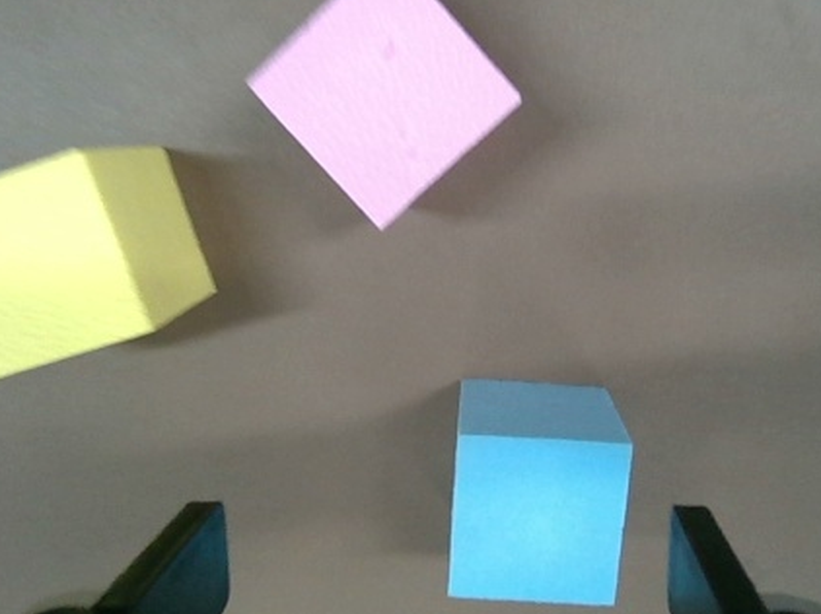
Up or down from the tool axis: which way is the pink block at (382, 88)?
up
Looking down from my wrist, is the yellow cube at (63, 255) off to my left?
yes
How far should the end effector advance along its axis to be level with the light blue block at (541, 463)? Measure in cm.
8.9 centimeters
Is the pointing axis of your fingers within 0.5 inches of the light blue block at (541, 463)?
no
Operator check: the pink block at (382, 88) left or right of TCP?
left
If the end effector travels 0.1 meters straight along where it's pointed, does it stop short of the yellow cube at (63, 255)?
no
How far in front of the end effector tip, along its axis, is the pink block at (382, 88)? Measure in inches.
3.0 inches
